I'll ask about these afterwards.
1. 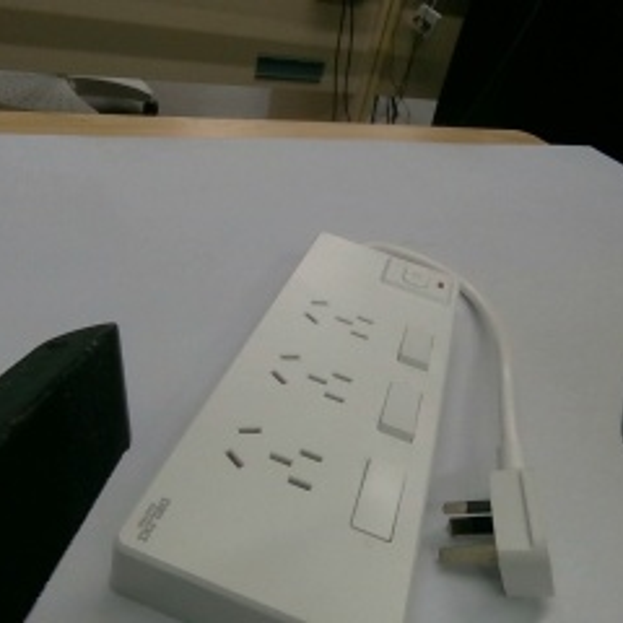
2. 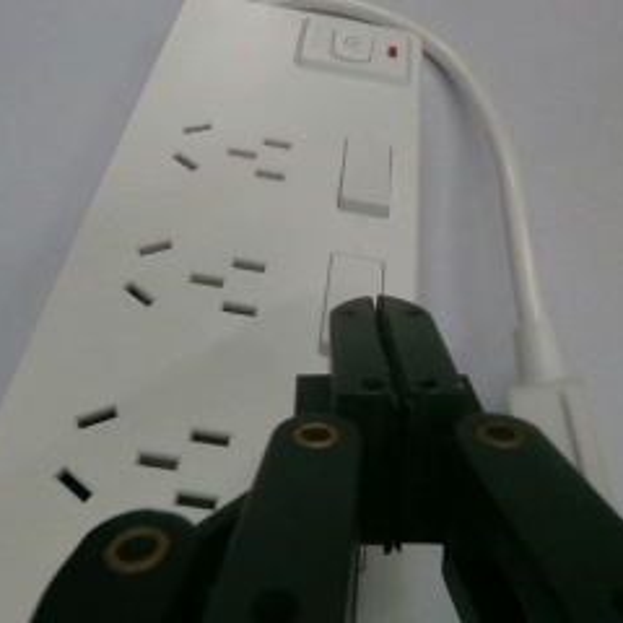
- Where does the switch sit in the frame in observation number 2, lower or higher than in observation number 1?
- higher
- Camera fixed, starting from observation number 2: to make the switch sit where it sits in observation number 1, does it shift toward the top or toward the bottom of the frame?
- toward the bottom
